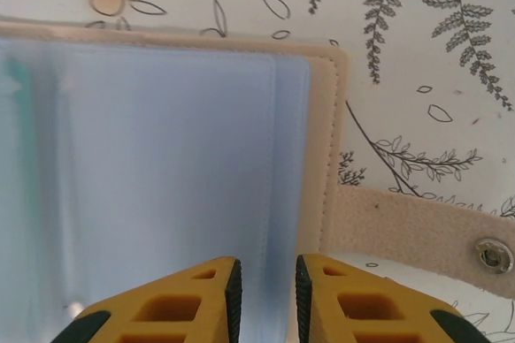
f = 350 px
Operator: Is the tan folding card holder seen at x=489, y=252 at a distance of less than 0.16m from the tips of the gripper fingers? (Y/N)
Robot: Y
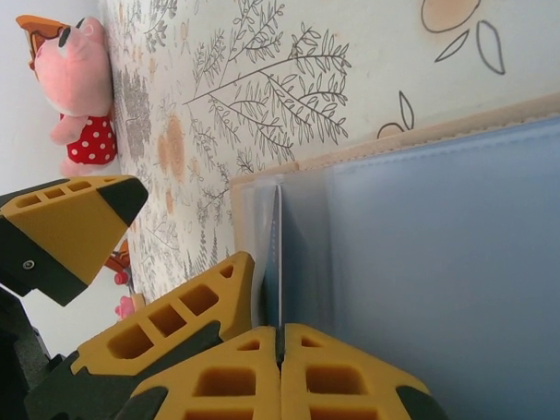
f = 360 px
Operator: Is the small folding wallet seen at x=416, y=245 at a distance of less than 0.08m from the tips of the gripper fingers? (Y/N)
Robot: Y
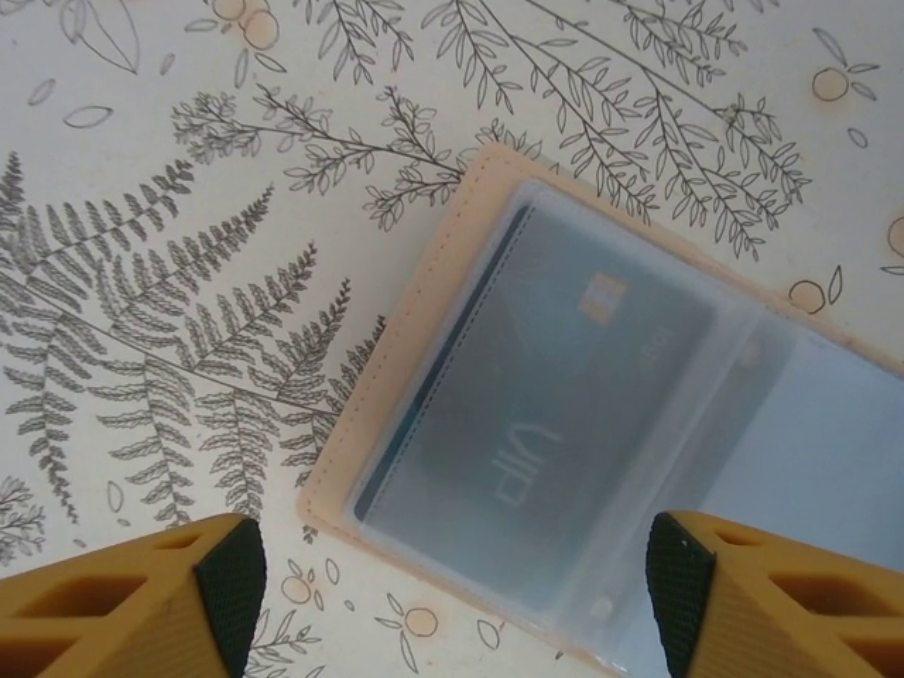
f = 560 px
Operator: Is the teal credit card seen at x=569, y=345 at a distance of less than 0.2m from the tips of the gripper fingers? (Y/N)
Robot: Y
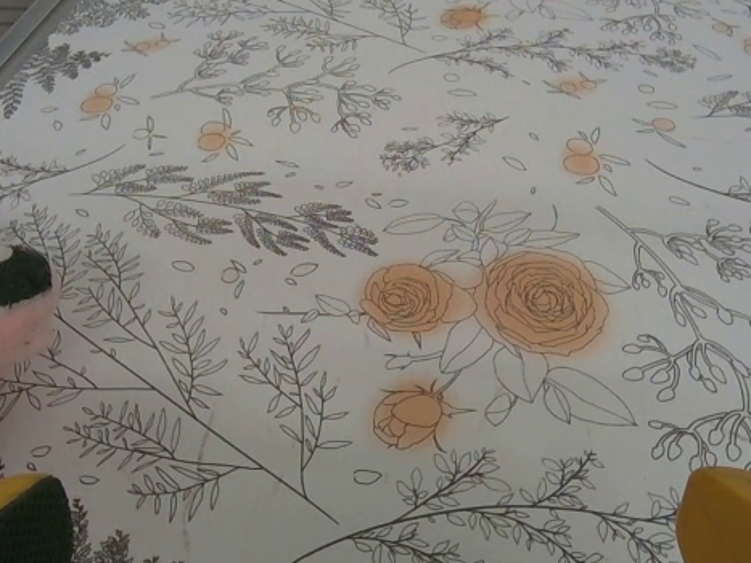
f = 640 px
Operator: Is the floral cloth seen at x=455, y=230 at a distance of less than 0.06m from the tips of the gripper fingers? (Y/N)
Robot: N
